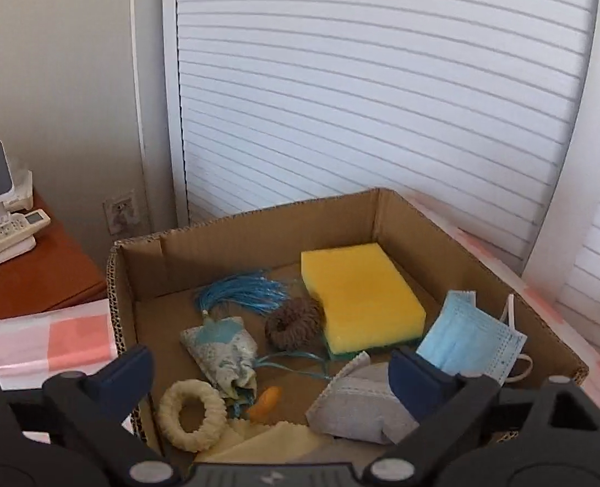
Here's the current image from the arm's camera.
Operator: Check whether the cardboard box located at <543, 329> lies at a greater depth than the blue tassel located at <244, 295>. (Y/N)
Robot: N.
Operator: Which is nearer to the camera, would you say: the spot at <81, 170> or the brown scrunchie located at <294, 322>? Use a full sentence.
Robot: Weighing the spot at <81, 170> against the brown scrunchie located at <294, 322> for camera distance, the nearer is the brown scrunchie located at <294, 322>.
Operator: Along the viewing direction, how far away is the spot at <71, 135>? Measure in inches. Tell me briefly.
Robot: The depth of the spot at <71, 135> is 27.8 inches.
Operator: What's the camera's distance to the patterned pouch located at <222, 353>? Measure in inches. Use a full sentence.
Robot: The camera sees the patterned pouch located at <222, 353> at a depth of 9.7 inches.
Operator: Which is the far one, the blue mask located at <469, 342> or the yellow sponge located at <359, 297>? Use a full sentence.
Robot: Of the blue mask located at <469, 342> and the yellow sponge located at <359, 297>, the one with the larger depth is the yellow sponge.
